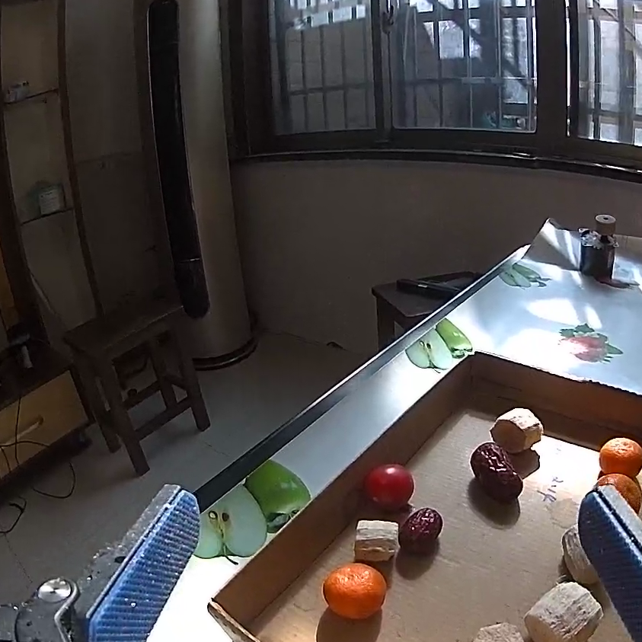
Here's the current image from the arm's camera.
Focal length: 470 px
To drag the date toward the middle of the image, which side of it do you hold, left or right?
left

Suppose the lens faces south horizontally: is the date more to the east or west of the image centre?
west

